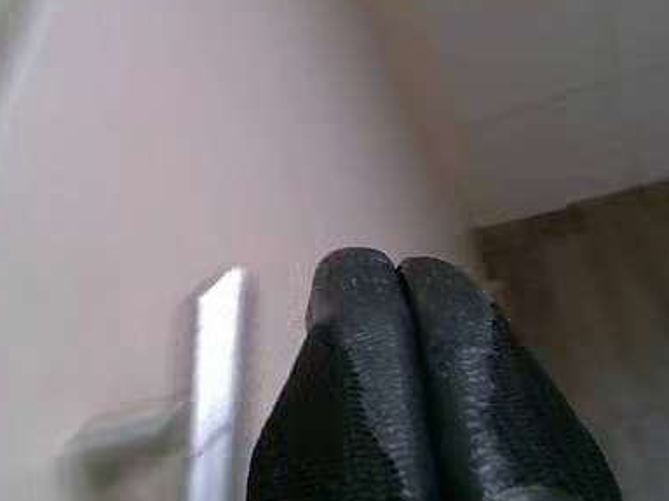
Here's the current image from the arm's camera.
From the viewpoint of this photo, the spot at (657, 432) is 0.766 meters away.
Of the spot at (662, 188) and the spot at (380, 282), the camera is closer to the spot at (380, 282).
Of the spot at (659, 40) and the spot at (601, 300), the one with the larger depth is the spot at (601, 300).
Going straight from the spot at (657, 432) to the spot at (432, 89) covers 0.441 meters.
